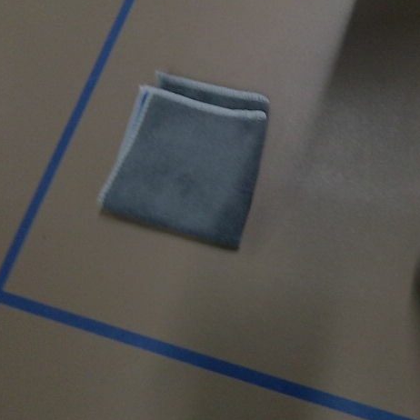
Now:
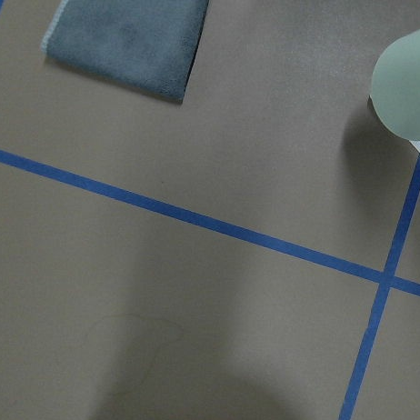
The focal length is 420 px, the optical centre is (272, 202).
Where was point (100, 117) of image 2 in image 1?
[154, 267]
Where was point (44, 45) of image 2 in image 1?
[100, 198]
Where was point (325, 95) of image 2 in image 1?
[388, 235]
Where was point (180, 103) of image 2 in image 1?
[237, 249]
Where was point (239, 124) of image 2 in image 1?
[299, 269]
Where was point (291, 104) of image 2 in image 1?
[353, 245]
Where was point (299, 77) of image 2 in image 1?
[359, 217]
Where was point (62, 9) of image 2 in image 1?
[120, 162]
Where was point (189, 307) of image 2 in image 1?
out of view
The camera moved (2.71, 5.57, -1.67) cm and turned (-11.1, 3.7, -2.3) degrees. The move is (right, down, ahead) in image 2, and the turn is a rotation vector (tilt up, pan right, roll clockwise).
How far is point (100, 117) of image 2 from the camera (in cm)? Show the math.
Match in image 1: (154, 267)
Lens distortion: small
Corrected for the turn = (154, 267) rotated by (11.1, -3.7, 2.3) degrees = (125, 180)
Disparity in y = 180 − 117 = 63 px
Pixels from centre = 180 − 202 = -22 px
Depth = (focal length × move down − pixels from centre × move ahead) / disparity = (420 × 5.57 − (-22) × (-1.67)) / 63 = (2339.4 − 36.74) / 63 = 2302.66 / 63 = 36.6 cm
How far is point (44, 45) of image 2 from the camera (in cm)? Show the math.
Match in image 1: (100, 198)
Lens distortion: small
Corrected for the turn = (100, 198) rotated by (11.1, -3.7, 2.3) degrees = (65, 106)
Disparity in y = 106 − 45 = 61 px
Pixels from centre = 106 − 202 = -96 px
Depth = (focal length × move down − pixels from centre × move ahead) / disparity = (420 × 5.57 − (-96) × (-1.67)) / 61 = (2339.4 − 160.32) / 61 = 2179.08 / 61 = 35.7 cm
